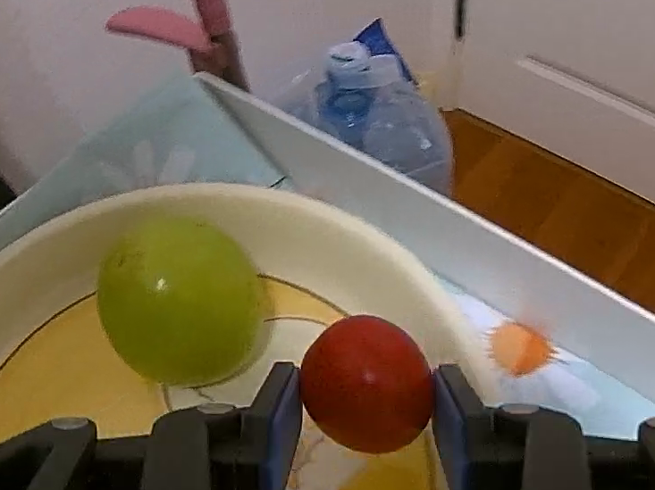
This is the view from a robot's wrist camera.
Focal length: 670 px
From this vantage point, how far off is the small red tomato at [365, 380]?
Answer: The camera is 12.9 centimeters from the small red tomato at [365, 380].
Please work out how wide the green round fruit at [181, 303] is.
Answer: Around 5.2 centimeters across.
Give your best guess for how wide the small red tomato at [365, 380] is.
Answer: 2.9 centimeters, roughly.
